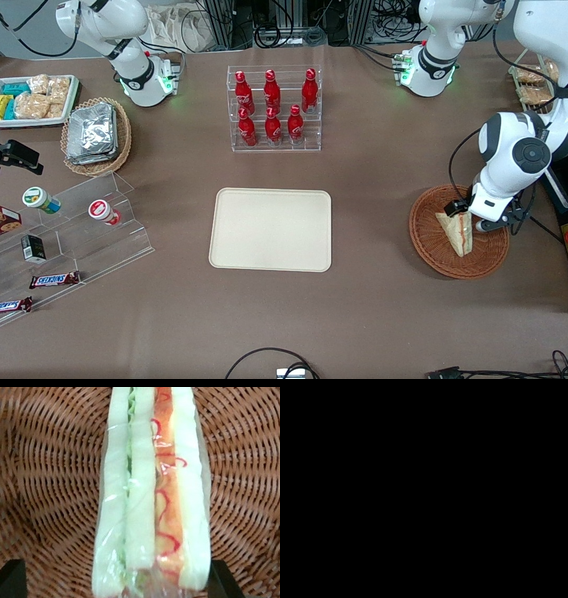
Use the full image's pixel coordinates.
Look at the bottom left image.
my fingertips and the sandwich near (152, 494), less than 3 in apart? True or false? true
